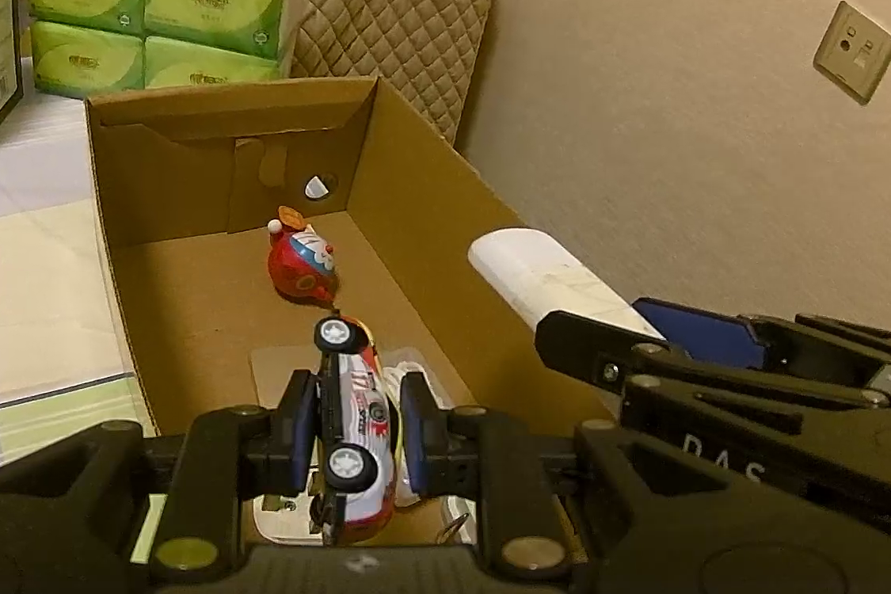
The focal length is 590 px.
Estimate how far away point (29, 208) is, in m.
0.421
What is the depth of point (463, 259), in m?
0.370
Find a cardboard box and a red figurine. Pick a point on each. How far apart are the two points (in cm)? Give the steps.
Cardboard box: at (193, 165), depth ≈ 39.4 cm
Red figurine: at (298, 262), depth ≈ 38.9 cm
Offset in the image plane ≈ 9.9 cm
Depth offset = 39.4 − 38.9 = 0.5 cm
Total distance = √(offset in the image plane² + depth offset²) = √(9.9² + 0.5²) = 9.9 cm
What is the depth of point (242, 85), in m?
0.370
